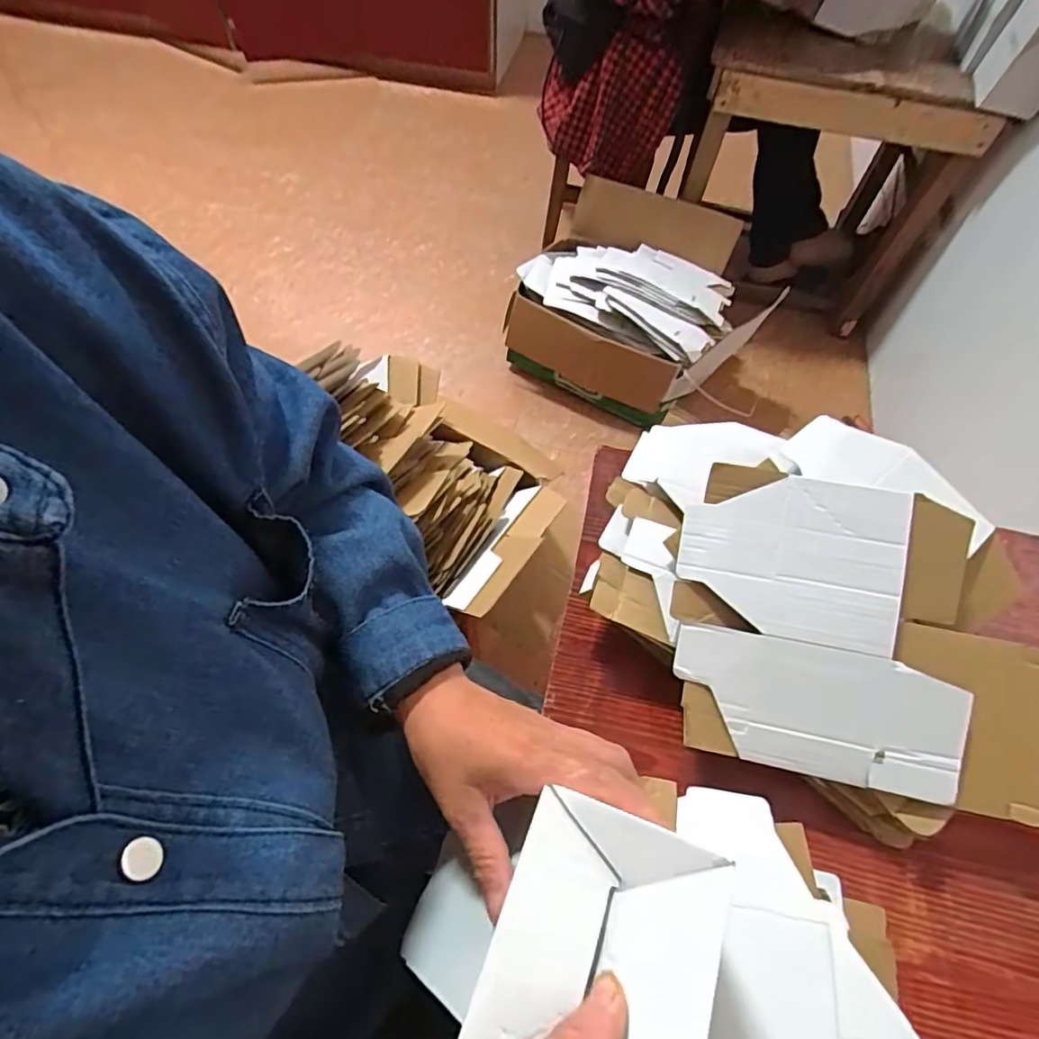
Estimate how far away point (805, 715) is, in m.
0.38
